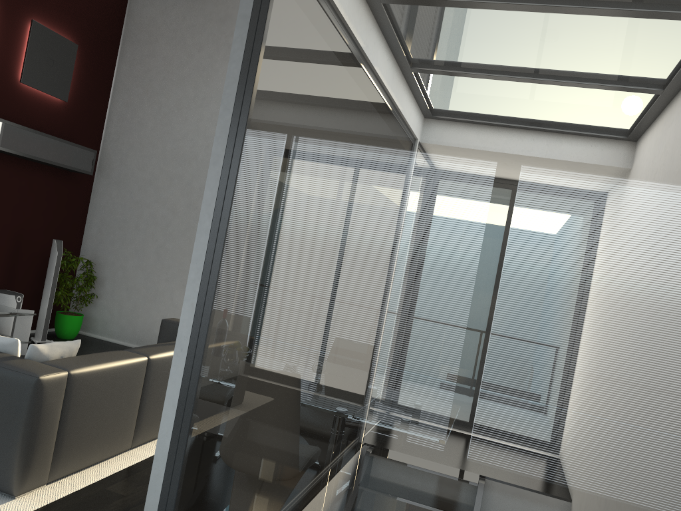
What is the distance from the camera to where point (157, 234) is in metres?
7.27

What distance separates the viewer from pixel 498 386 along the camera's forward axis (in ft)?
5.63

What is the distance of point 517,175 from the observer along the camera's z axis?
1736mm

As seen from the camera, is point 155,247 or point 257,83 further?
point 155,247

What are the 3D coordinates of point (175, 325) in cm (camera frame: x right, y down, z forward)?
(-158, 67, 565)

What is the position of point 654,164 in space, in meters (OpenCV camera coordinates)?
(0.87, -0.25, 1.64)

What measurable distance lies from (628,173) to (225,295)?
1.29 metres

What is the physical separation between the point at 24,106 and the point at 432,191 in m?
6.04

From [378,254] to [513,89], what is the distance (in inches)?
25.0

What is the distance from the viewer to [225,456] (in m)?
1.94

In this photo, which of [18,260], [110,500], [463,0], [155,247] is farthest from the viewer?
[155,247]

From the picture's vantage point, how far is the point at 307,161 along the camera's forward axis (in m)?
1.92

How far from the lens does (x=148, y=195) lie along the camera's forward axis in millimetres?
7340

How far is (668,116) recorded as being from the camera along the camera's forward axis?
1.63 meters

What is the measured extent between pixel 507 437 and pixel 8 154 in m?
6.25

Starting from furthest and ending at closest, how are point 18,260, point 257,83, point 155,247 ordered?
point 155,247, point 18,260, point 257,83

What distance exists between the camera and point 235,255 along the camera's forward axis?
1973mm

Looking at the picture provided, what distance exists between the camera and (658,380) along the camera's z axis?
1604 mm

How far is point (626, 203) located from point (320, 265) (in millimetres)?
914

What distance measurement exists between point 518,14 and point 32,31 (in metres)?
6.08

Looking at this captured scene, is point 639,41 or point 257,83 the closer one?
point 639,41

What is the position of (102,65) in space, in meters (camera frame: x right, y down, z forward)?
(-2.97, -2.37, 7.36)

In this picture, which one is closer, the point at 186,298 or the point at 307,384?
the point at 307,384
